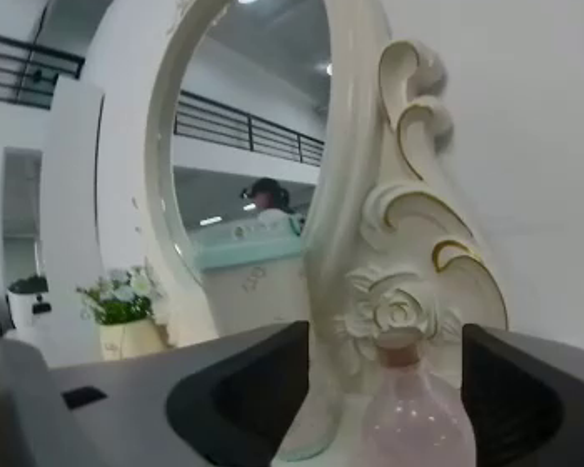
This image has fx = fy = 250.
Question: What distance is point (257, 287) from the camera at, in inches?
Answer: ~7.0 in.

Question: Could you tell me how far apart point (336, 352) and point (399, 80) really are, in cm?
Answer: ~24.5 cm.

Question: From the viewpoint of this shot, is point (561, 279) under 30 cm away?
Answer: Yes.

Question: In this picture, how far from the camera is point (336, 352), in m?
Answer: ~0.216 m.

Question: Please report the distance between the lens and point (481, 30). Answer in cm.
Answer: ~13.3 cm.

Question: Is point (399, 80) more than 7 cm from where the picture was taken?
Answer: Yes.

